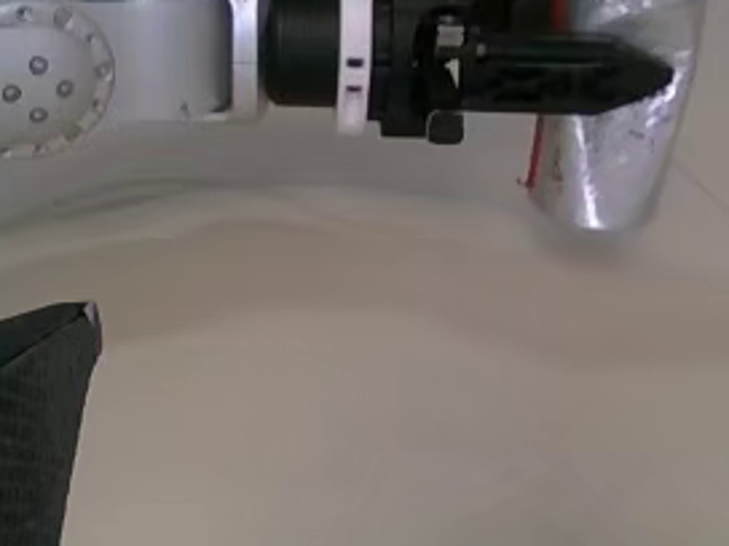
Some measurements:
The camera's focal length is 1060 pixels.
Looking at pixel (x=57, y=405) and pixel (x=17, y=137), the one further back is pixel (x=17, y=137).
Between pixel (x=22, y=424) and pixel (x=124, y=60), the one more in the foreground is pixel (x=22, y=424).
Between pixel (x=566, y=188) and pixel (x=585, y=469), the lens is nearest to pixel (x=585, y=469).
In camera coordinates, pixel (x=71, y=49) has a depth of 334 millimeters.
The direct distance between pixel (x=22, y=424) and pixel (x=57, y=405) works out to 8 millimeters.
